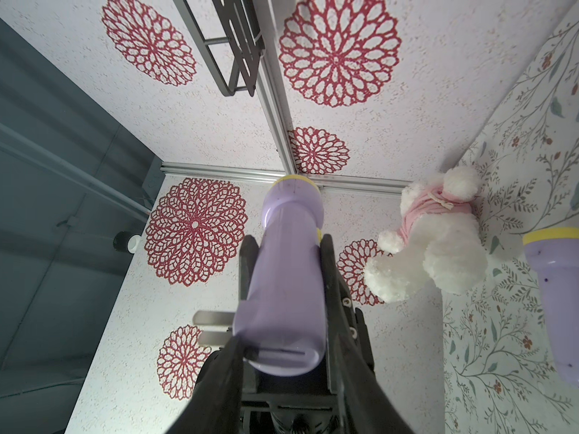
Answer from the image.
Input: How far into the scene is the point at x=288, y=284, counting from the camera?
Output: Maybe 102 millimeters.
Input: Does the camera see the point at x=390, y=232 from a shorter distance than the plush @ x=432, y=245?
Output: No.
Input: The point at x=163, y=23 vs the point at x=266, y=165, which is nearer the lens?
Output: The point at x=163, y=23 is closer to the camera.
